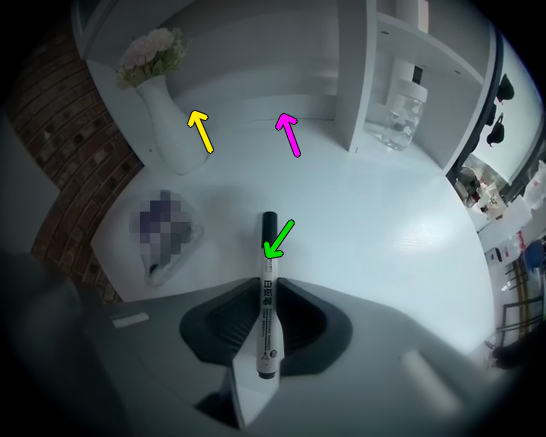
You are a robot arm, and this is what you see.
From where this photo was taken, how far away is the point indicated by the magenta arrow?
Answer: 14.4 inches
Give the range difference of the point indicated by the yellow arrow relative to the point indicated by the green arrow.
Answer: 12.0 inches
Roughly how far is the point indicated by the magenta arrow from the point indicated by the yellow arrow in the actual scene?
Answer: 15.4 inches
